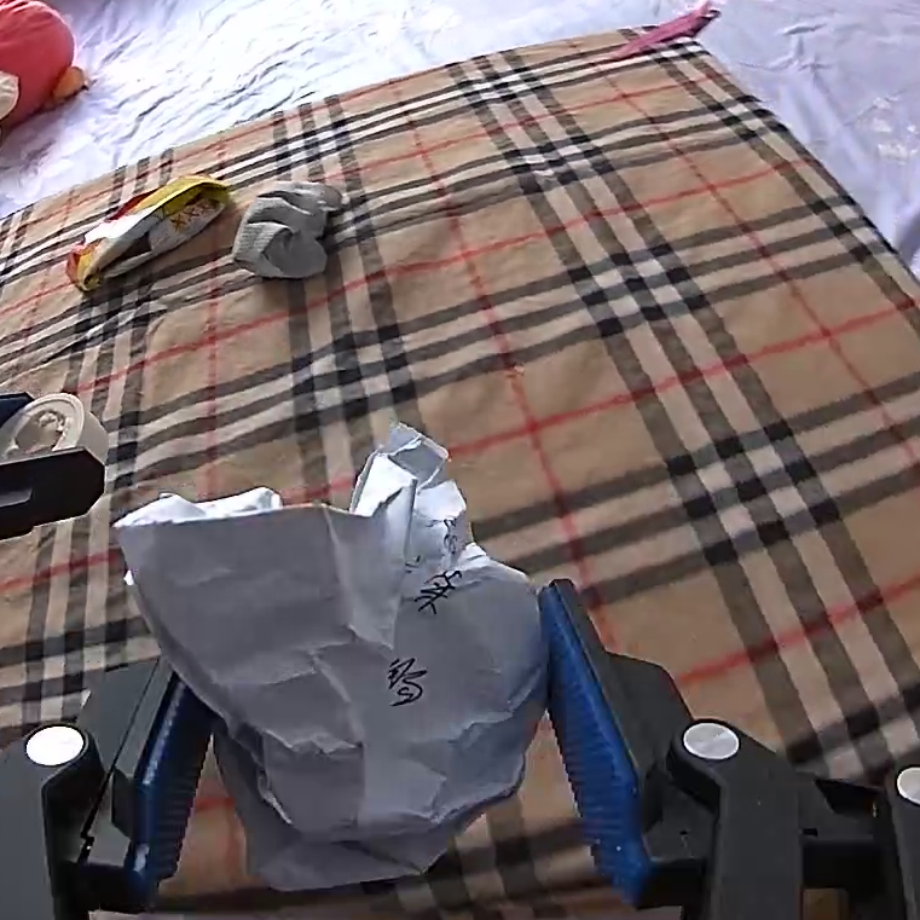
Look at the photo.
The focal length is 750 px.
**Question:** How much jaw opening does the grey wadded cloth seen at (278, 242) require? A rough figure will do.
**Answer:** 3 cm

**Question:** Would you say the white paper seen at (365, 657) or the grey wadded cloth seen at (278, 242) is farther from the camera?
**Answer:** the grey wadded cloth

